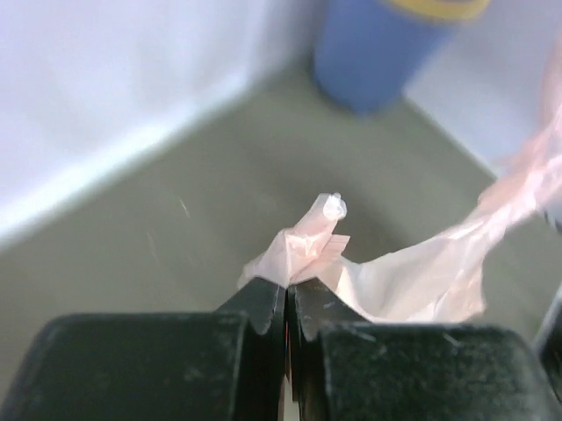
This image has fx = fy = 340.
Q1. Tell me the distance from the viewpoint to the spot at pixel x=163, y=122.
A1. The spot at pixel x=163, y=122 sits about 59.7 centimeters away.

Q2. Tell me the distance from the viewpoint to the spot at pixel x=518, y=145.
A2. The spot at pixel x=518, y=145 sits about 72.2 centimeters away.

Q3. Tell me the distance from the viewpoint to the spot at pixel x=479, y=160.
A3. The spot at pixel x=479, y=160 sits about 76.5 centimeters away.

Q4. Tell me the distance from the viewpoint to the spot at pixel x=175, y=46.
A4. The spot at pixel x=175, y=46 sits about 49.8 centimeters away.

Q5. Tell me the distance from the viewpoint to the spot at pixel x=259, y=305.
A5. The spot at pixel x=259, y=305 sits about 8.4 centimeters away.

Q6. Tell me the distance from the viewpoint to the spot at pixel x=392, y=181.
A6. The spot at pixel x=392, y=181 sits about 69.0 centimeters away.

